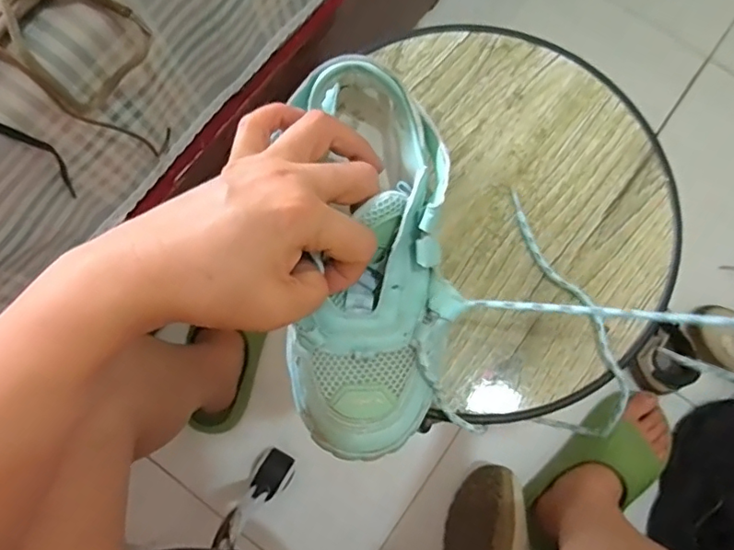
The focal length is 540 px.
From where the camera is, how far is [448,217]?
37.5cm

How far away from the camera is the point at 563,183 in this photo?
381 mm

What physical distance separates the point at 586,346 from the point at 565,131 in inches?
6.08

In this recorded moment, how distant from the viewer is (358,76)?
301 millimetres

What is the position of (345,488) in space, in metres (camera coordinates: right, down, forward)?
(-0.029, 0.293, 0.739)

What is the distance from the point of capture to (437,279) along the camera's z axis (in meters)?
0.296

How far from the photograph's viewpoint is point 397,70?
15.65 inches

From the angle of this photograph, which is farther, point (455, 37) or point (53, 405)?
point (455, 37)

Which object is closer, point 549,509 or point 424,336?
point 424,336

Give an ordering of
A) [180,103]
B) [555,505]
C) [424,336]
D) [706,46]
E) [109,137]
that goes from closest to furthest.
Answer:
[424,336], [109,137], [180,103], [555,505], [706,46]

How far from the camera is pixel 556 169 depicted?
1.258ft

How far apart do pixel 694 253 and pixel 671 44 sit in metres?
0.358

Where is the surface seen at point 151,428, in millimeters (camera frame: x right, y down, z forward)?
(-168, 119, 421)

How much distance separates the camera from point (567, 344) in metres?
0.357

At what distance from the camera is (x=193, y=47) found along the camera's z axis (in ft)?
1.490

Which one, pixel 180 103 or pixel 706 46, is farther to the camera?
pixel 706 46

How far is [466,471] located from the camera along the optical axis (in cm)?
72.7

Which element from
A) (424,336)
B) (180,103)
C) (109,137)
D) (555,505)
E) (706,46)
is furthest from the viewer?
(706,46)

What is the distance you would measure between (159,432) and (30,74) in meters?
0.281

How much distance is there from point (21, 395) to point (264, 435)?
1.764 feet

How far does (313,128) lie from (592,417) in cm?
63.5

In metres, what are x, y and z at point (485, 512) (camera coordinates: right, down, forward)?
(0.143, 0.286, 0.649)

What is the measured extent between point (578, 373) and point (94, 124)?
1.305 ft
